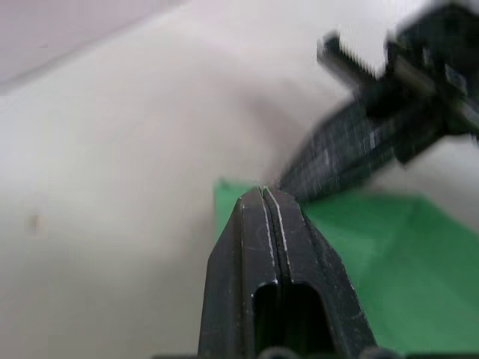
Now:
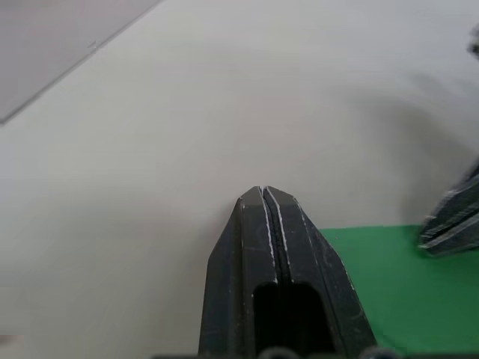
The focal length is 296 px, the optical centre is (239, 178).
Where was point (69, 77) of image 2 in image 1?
[84, 65]
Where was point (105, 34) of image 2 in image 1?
[117, 36]
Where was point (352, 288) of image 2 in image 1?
on the gripper
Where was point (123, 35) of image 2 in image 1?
[133, 39]
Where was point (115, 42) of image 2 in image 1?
[126, 44]
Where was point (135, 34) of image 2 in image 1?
[143, 40]
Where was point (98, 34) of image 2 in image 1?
[111, 34]
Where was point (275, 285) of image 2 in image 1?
on the gripper
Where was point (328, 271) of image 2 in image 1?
on the gripper
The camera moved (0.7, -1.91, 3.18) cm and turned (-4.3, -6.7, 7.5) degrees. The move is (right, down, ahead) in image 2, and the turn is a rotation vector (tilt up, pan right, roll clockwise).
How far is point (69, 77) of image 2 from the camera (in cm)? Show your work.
In image 1: (84, 65)
Lens distortion: small
Without the rotation = (84, 65) rotated by (4.3, 6.7, -7.5) degrees = (108, 65)
Shift in x = 108 − 69 = 39 px
Pixels from centre = 108 − 239 = -131 px
Depth = (focal length × move right − pixels from centre × move ahead) / shift = (296 × 0.7 − (-131) × 3.18) / 39 = (207.2 − (-416.58)) / 39 = 623.78 / 39 = 16.0 cm
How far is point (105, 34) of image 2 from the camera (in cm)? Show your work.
In image 1: (117, 36)
Lens distortion: small
Without the rotation = (117, 36) rotated by (4.3, 6.7, -7.5) degrees = (134, 30)
Shift in x = 134 − 105 = 29 px
Pixels from centre = 134 − 239 = -105 px
Depth = (focal length × move right − pixels from centre × move ahead) / shift = (296 × 0.7 − (-105) × 3.18) / 29 = (207.2 − (-333.9)) / 29 = 541.1 / 29 = 18.7 cm
